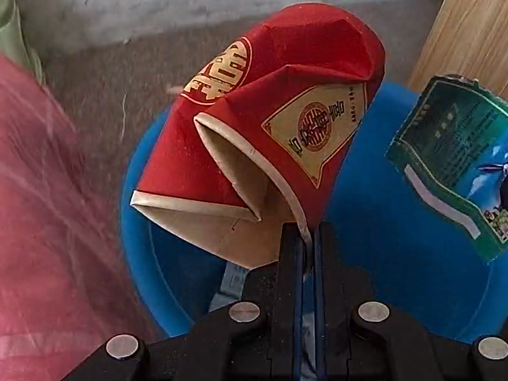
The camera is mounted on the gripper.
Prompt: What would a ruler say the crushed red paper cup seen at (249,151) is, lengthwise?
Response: 0.083 meters

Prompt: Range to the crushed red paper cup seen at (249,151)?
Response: 0.095 meters

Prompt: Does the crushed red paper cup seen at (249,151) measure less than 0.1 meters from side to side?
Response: yes

